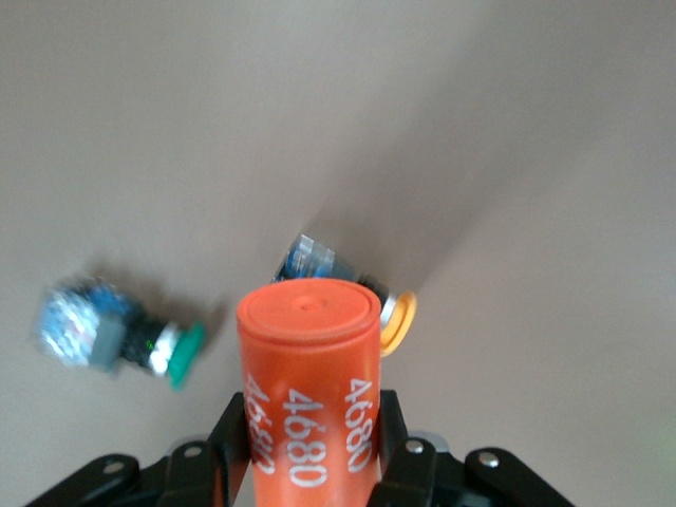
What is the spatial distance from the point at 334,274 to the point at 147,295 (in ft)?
0.369

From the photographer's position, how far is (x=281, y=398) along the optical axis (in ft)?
0.371

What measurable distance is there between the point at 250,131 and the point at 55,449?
23.3 centimetres

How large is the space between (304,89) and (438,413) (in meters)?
0.228

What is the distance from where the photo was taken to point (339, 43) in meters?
0.218

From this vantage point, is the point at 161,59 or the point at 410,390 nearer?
the point at 161,59

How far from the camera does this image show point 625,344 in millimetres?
291

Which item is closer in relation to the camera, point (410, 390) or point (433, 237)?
point (433, 237)

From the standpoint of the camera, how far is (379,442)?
137 mm

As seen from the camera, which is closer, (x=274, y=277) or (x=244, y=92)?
(x=244, y=92)

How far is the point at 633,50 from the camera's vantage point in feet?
0.784

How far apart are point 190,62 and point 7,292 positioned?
0.164m

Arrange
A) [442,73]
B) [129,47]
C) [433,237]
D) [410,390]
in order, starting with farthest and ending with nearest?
1. [410,390]
2. [433,237]
3. [442,73]
4. [129,47]

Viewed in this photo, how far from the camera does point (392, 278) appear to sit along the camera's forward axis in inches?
10.08

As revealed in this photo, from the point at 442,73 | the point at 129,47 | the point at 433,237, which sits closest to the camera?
the point at 129,47

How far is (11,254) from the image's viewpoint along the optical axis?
0.224m

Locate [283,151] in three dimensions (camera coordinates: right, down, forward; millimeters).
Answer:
(-32, -60, 229)

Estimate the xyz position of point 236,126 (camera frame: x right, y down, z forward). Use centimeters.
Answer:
(-5.7, -7.2, 22.2)

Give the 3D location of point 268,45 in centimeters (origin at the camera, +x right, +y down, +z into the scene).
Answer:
(-3.8, -11.2, 21.4)

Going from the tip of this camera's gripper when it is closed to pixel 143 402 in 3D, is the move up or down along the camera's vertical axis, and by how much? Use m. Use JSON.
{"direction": "down", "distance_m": 0.029}

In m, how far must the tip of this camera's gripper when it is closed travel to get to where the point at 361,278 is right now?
0.102

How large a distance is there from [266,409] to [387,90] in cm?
18.2

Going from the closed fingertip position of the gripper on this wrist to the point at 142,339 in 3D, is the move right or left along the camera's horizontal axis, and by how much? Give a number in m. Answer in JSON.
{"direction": "left", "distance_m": 0.099}

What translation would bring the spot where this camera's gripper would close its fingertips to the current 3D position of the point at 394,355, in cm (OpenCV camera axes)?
(4.5, 0.2, 10.6)

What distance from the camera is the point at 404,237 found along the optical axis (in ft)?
0.820

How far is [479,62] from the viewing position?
0.753 ft

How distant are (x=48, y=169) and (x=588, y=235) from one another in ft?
1.059
